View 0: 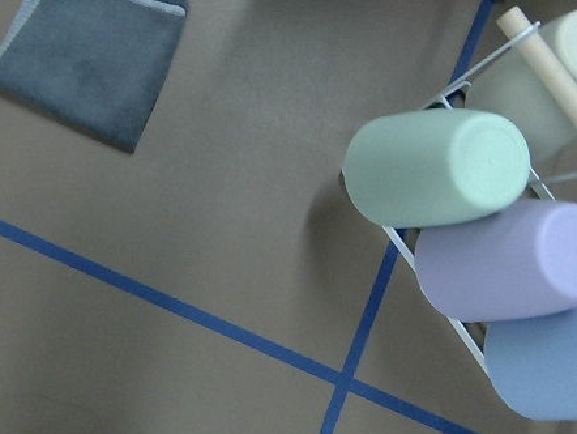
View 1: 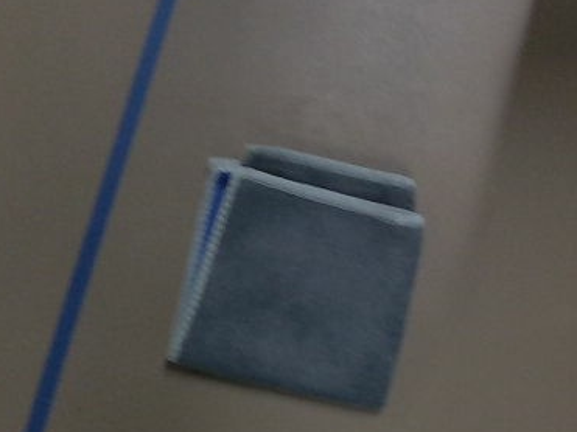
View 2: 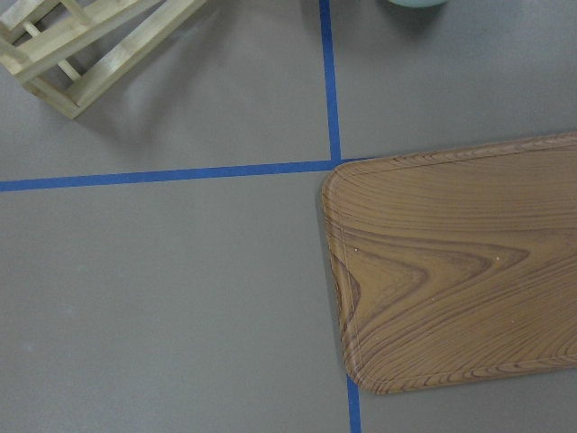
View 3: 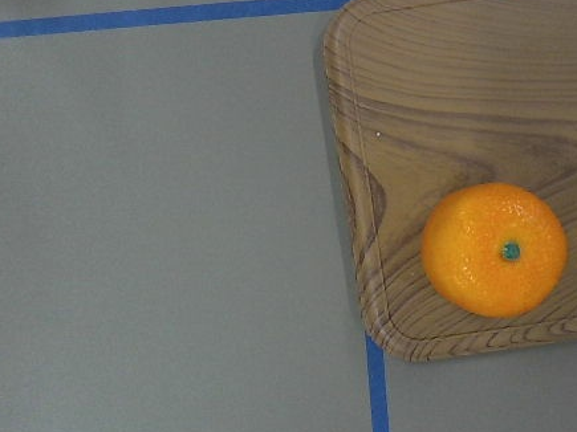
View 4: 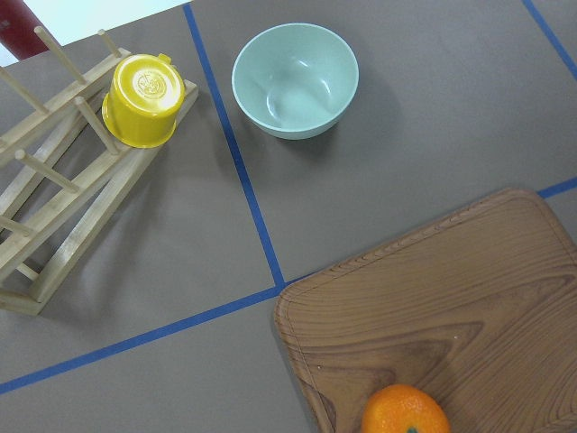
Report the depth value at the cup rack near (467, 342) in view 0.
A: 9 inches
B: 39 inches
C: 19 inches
C: 19 inches

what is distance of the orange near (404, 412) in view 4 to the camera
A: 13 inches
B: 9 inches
A: 13 inches

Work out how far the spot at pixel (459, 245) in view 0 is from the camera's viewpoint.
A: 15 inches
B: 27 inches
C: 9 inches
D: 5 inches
A: 15 inches

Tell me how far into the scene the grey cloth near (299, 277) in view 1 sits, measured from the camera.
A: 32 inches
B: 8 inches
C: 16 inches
C: 16 inches

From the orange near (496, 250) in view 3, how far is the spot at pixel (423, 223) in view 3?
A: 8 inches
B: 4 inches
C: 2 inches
C: 2 inches

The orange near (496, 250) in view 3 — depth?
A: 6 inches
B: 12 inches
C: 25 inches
B: 12 inches

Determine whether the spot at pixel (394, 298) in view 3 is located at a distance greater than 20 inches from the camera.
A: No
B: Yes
A: No

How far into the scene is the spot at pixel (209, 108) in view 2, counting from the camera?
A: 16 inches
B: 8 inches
A: 16 inches

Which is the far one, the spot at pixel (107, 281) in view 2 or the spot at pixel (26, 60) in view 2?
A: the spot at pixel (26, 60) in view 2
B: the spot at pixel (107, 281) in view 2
B: the spot at pixel (107, 281) in view 2

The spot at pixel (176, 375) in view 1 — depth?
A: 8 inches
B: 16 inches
B: 16 inches

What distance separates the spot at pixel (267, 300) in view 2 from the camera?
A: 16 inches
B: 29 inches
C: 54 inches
A: 16 inches

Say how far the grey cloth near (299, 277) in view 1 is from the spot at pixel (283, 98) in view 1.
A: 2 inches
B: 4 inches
B: 4 inches

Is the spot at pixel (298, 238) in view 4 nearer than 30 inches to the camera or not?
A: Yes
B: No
A: Yes

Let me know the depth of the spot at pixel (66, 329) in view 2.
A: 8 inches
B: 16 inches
B: 16 inches

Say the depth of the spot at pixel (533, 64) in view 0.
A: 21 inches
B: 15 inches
B: 15 inches

